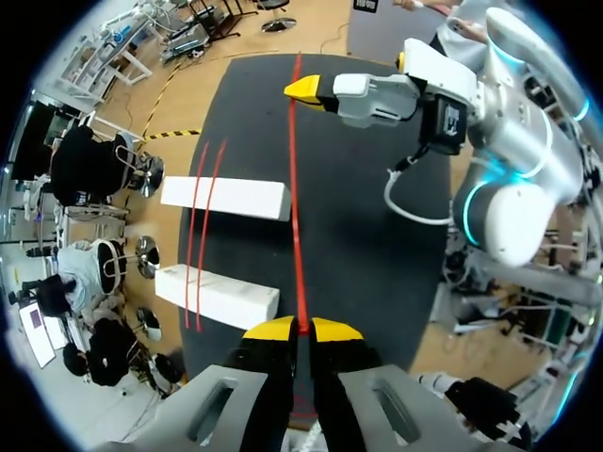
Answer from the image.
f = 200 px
which farther pixel (265, 278) vs pixel (375, 93) ... pixel (265, 278)
viewer distance to pixel (158, 235) (m) ... 1.32
depth of pixel (431, 346) (m) ... 1.15
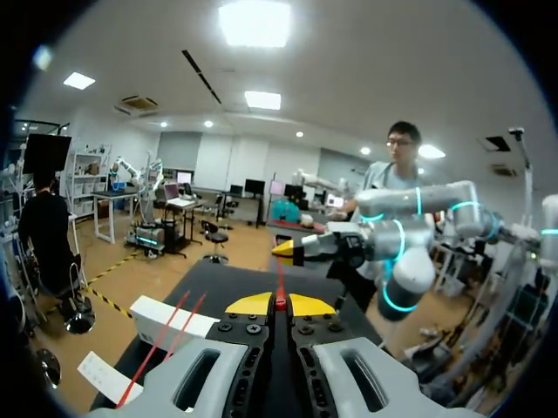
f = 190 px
which farther pixel (181, 230) vs pixel (146, 299) ... pixel (181, 230)
viewer distance to pixel (278, 186) (m) ... 4.64
depth of pixel (383, 230) (m) ... 0.38
